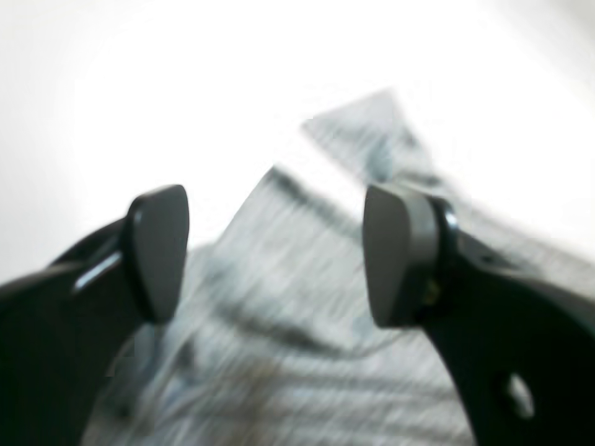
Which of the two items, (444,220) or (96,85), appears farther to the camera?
(96,85)

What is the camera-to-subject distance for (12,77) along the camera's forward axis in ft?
0.624

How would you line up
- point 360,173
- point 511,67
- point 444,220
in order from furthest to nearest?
point 511,67 → point 360,173 → point 444,220

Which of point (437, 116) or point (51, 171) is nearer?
point (51, 171)

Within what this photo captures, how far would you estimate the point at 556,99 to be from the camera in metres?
0.377

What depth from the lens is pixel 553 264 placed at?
0.293 meters

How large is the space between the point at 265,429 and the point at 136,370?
74mm

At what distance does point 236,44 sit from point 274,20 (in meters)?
0.045

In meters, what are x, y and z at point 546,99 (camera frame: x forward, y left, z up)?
(0.370, -0.263, 0.131)

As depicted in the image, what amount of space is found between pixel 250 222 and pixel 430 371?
147 mm

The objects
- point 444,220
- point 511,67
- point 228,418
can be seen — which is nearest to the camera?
point 444,220

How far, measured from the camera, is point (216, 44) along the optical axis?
9.83 inches

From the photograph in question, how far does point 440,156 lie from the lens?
292 millimetres

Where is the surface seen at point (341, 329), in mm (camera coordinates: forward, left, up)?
(206, -27, -65)

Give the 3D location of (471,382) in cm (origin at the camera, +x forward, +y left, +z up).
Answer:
(7.3, -3.7, -3.4)

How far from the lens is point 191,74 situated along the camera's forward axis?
0.234 m

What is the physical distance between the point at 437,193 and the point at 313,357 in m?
0.166

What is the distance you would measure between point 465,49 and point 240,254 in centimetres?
32.0

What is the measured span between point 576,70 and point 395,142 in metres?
0.306

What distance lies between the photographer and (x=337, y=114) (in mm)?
269

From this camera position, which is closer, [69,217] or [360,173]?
[69,217]

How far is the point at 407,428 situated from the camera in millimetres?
202

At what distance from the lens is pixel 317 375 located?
0.192m
